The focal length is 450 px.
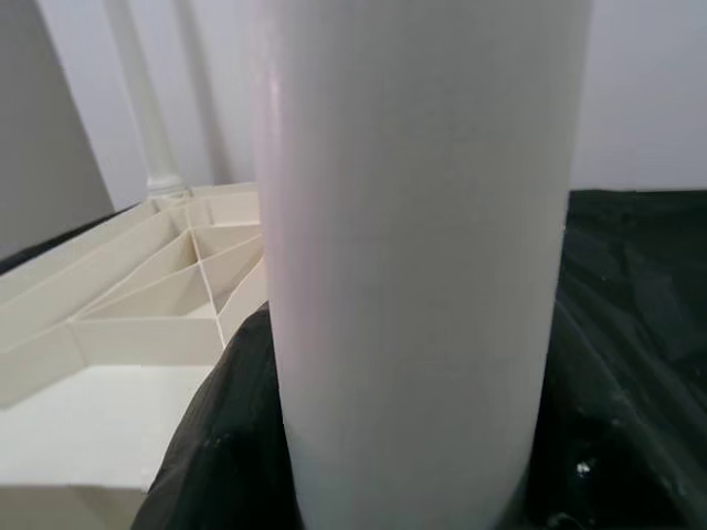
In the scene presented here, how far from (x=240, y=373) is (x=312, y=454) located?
1.4 centimetres

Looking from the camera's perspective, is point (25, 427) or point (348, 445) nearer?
point (348, 445)

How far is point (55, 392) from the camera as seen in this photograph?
29.4cm

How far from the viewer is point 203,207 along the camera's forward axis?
0.58 meters

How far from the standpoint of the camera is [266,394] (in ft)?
0.19

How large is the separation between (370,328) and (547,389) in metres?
0.03

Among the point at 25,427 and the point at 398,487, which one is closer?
the point at 398,487

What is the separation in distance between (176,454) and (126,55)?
1.763 feet

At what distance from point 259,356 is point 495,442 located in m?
0.03

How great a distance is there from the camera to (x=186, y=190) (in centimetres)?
59.7

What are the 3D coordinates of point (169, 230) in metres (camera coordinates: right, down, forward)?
(-0.219, -0.033, 0.530)

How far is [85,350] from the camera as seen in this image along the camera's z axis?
0.32 metres

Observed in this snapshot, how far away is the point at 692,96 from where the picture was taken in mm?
438

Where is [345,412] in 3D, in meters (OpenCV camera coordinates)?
(-0.001, 0.019, 0.055)

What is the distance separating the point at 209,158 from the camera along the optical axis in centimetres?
66.6

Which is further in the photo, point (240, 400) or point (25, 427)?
point (25, 427)

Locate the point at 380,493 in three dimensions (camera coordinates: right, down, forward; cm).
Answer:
(0.3, 3.0, 5.6)

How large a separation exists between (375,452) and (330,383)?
0.01 meters

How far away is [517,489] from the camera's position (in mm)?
59

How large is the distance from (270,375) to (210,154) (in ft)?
2.15

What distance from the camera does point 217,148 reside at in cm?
65.8
